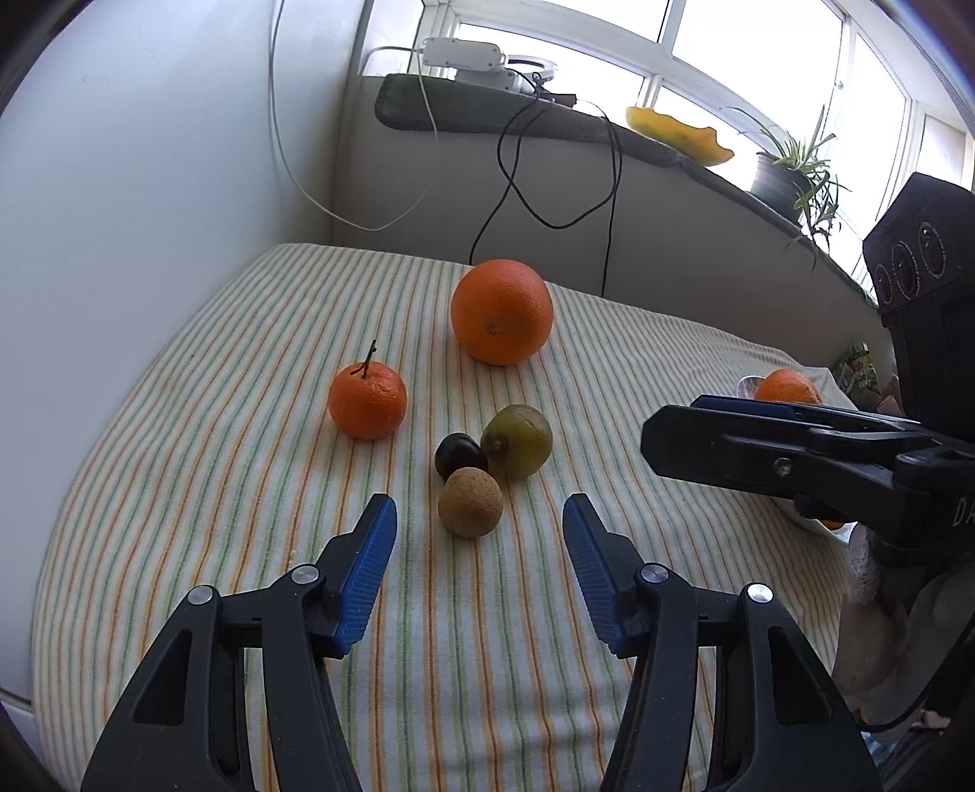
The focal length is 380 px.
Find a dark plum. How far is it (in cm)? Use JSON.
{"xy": [460, 456], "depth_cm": 15.8}
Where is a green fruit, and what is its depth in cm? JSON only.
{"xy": [517, 441], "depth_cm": 16.3}
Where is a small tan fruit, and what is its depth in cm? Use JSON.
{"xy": [470, 502], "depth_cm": 13.6}
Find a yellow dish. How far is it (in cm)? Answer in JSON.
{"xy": [680, 134], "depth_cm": 38.4}
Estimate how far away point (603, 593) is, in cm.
7.4
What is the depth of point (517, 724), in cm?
9.2
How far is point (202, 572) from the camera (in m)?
0.103
